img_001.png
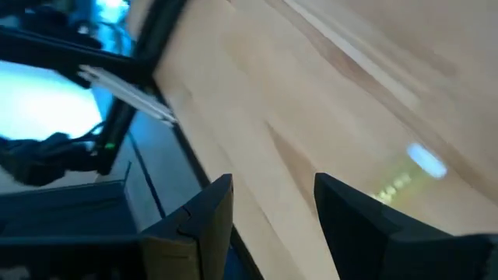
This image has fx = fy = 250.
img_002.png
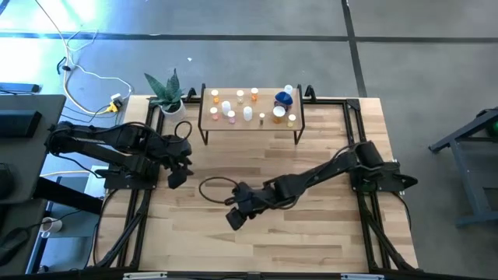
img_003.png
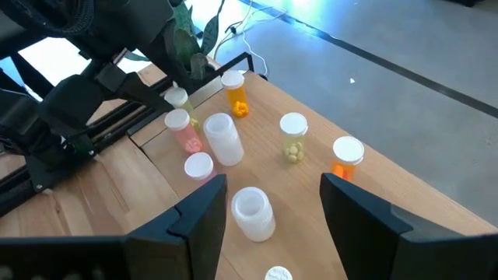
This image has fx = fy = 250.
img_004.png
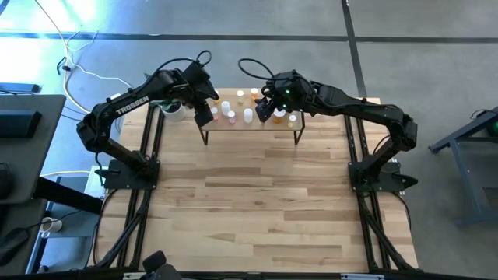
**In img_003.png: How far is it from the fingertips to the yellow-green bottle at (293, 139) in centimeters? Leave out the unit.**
14.7

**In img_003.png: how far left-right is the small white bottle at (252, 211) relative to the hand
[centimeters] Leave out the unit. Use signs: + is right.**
-1.2

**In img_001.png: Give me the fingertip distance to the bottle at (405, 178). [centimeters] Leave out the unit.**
13.5

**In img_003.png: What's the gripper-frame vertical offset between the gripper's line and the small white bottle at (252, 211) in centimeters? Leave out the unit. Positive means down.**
+6.9

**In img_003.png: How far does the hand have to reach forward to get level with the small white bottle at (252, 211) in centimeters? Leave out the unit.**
7.4

